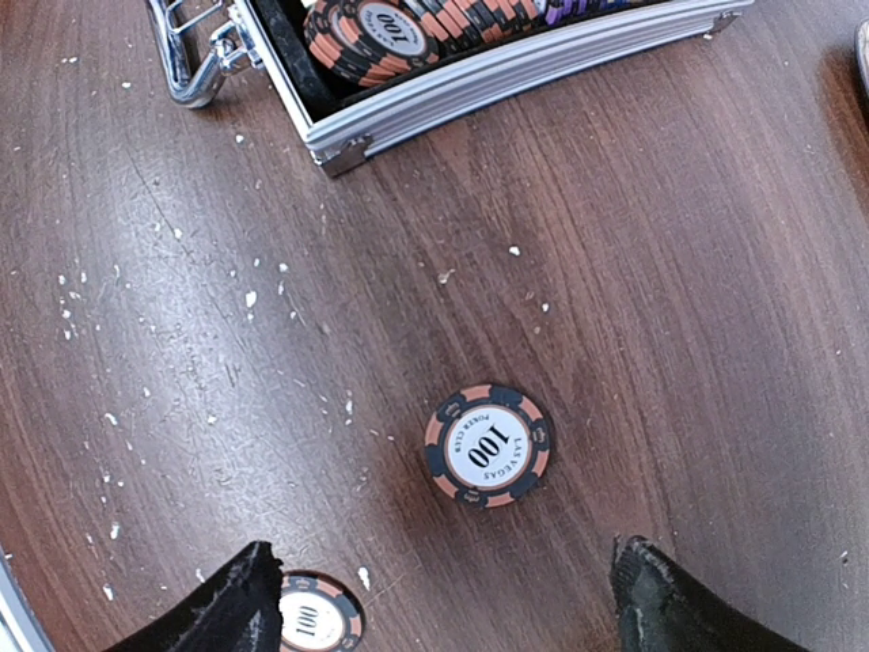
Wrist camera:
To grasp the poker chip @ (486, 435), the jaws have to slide right.
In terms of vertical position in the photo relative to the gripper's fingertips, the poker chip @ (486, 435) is further up.
